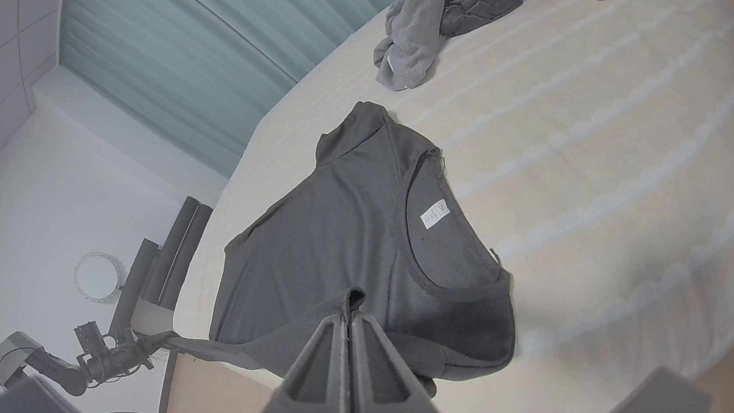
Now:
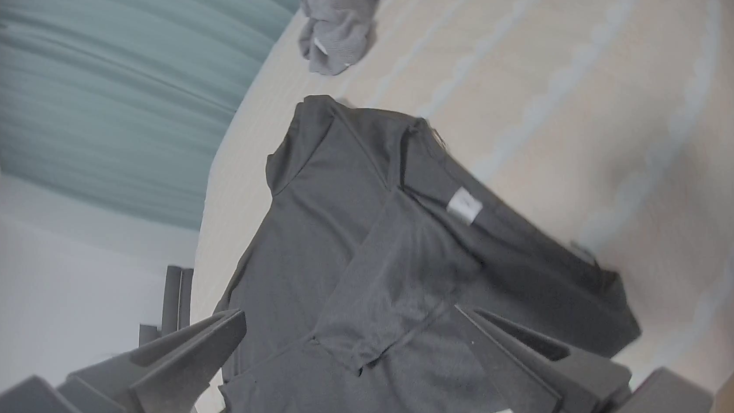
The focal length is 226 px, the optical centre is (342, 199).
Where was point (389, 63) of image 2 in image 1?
[434, 100]
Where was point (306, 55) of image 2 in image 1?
[378, 63]
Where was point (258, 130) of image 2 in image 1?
[316, 108]
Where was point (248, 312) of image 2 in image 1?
[263, 247]
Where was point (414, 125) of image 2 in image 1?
[431, 150]
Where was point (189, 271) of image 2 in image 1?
[206, 207]
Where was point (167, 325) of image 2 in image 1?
[169, 246]
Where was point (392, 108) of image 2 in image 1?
[424, 134]
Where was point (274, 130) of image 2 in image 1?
[331, 114]
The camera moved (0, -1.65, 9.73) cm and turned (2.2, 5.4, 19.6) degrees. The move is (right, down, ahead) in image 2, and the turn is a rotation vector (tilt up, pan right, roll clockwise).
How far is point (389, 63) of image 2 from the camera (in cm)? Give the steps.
In image 1: (434, 100)
Lens distortion: too large to triangulate
Depth: about 24.1 cm
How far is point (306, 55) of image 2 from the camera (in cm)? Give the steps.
In image 1: (378, 63)
Lens distortion: too large to triangulate
Depth: about 41.8 cm
